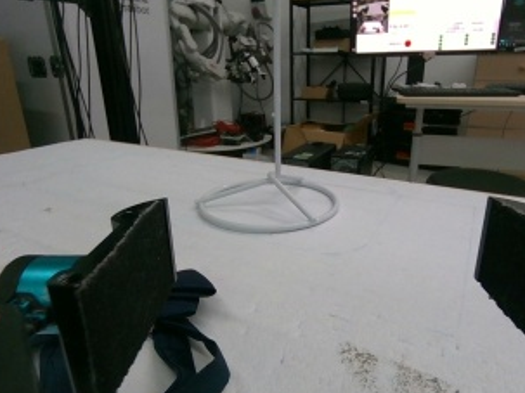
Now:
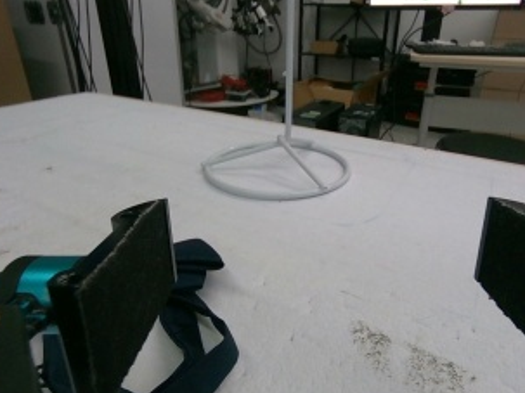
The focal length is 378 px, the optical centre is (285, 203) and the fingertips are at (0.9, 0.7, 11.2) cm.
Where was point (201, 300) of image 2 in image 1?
[194, 326]
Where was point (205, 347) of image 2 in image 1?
[197, 368]
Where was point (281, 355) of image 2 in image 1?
[271, 376]
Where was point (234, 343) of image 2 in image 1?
[226, 364]
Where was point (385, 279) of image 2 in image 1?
[372, 303]
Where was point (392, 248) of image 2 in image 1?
[379, 274]
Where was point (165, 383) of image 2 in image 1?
out of view
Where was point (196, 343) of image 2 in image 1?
[189, 366]
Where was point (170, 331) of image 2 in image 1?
[164, 355]
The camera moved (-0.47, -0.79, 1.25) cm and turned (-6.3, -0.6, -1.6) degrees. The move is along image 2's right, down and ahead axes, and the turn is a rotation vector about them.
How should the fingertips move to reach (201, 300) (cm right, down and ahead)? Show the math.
Match in image 1: (194, 326)
Lens distortion: small
Corrected for the turn = (194, 326) rotated by (6.3, 0.6, 1.6) degrees = (198, 279)
Shift in y = 279 - 300 = -21 px
Pixels from centre = 279 - 203 = 76 px
Depth = (focal length × move down - pixels from centre × move ahead) / shift = (378 × (-0.79) - 76 × 1.25) / (-21) = (-298.62 - 95) / (-21) = -393.62 / (-21) = 18.7 cm
Right of the camera = (x - centre x) × depth / focal length = (201 - 285) × 18.7 / 378 = -4.2 cm
Down from the camera = (y - centre y) × depth / focal length = (300 - 203) × 18.7 / 378 = 4.8 cm
Offset = (right, down, depth) - fingertips = (-4.2, 4.8, 18.7) - (0.9, 0.7, 11.2) = (-5.1, 4.1, 7.5) cm
Would the fingertips close on that exact spot? no
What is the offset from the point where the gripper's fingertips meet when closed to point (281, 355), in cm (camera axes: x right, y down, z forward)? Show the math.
Match in image 1: (271, 376)
Lens distortion: small
Corrected for the turn = (271, 376) rotated by (6.3, 0.6, 1.6) degrees = (271, 328)
Shift in y = 328 - 355 = -27 px
Pixels from centre = 328 - 203 = 125 px
Depth = (focal length × move down - pixels from centre × move ahead) / shift = (378 × (-0.79) - 125 × 1.25) / (-27) = (-298.62 - 156.25) / (-27) = -454.87 / (-27) = 16.8 cm
Right of the camera = (x - centre x) × depth / focal length = (281 - 285) × 16.8 / 378 = -0.2 cm
Down from the camera = (y - centre y) × depth / focal length = (355 - 203) × 16.8 / 378 = 6.8 cm
Offset = (right, down, depth) - fingertips = (-0.2, 6.8, 16.8) - (0.9, 0.7, 11.2) = (-1.1, 6.1, 5.6) cm
Would the fingertips close on that exact spot? no
